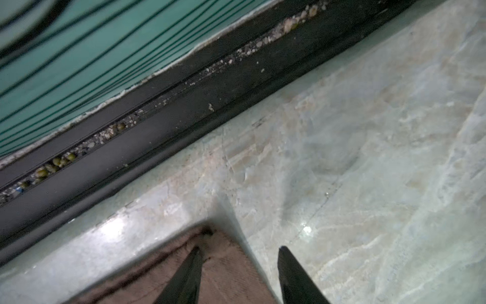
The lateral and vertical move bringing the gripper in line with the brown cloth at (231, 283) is zero centimetres to the left and three centimetres down.
